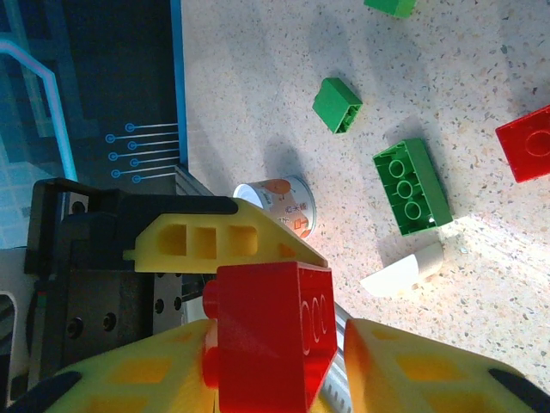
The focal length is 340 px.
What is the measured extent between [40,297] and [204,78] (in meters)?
0.47

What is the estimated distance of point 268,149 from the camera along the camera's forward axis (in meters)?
0.42

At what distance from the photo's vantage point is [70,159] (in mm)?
632

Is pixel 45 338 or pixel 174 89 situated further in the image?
pixel 174 89

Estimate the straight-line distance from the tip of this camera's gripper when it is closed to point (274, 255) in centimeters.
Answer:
2.8

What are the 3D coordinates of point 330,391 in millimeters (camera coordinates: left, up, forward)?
(-64, -213, 393)

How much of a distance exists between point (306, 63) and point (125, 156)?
19.39 inches

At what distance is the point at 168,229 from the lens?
114mm

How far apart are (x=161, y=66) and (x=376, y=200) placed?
0.55 m

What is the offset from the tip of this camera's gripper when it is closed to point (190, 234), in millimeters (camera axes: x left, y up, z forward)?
(30, 26, 19)

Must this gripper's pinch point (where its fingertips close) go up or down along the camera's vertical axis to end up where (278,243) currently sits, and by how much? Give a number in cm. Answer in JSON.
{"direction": "up", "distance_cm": 2.3}

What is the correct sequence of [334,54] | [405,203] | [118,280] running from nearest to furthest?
[118,280], [405,203], [334,54]

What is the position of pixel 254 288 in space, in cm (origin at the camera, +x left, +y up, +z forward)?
(0.5, -1.7, 7.5)

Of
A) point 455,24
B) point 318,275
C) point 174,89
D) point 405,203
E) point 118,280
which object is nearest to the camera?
point 318,275

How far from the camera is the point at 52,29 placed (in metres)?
0.54

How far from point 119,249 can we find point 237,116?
384mm

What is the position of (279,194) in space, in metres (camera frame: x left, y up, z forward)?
(-0.004, 0.015, 0.346)

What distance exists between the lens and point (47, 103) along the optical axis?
1.893 ft

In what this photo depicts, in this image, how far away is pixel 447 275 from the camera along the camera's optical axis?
0.814 feet

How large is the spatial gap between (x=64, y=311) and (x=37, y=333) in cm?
1.8

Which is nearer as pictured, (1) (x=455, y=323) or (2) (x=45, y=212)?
(2) (x=45, y=212)

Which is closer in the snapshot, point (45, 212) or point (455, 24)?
point (45, 212)

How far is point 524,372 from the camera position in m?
0.21

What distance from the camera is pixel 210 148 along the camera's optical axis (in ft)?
1.87

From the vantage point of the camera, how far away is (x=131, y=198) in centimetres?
11.3

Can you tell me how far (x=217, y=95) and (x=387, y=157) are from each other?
0.33 m

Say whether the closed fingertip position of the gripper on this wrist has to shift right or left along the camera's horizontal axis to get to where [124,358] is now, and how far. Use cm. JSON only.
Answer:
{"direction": "left", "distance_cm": 3.3}
